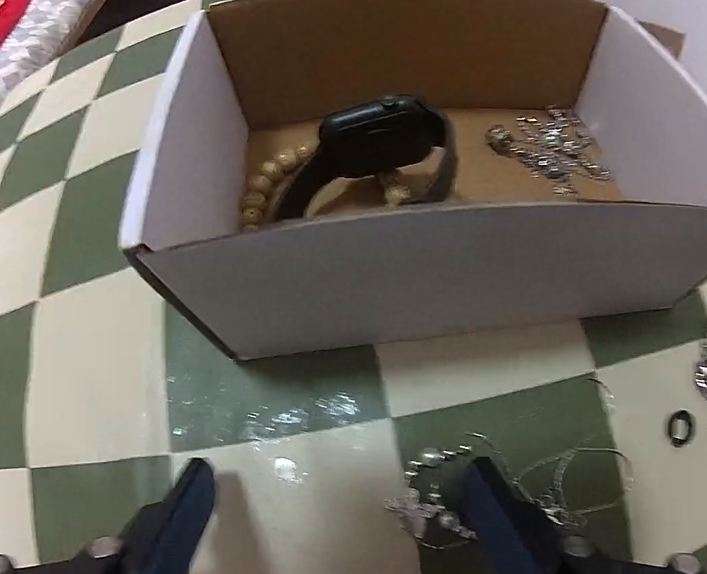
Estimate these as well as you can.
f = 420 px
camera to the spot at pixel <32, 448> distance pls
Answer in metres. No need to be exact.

Roughly 0.12 meters from the viewpoint.

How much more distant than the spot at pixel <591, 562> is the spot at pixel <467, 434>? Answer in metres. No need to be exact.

0.06 meters more distance.

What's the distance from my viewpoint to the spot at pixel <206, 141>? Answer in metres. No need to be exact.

Somewhere near 0.12 meters.

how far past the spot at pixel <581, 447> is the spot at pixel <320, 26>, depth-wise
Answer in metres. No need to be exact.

Roughly 0.03 meters.

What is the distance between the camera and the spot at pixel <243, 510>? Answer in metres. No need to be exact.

That's 0.11 meters.

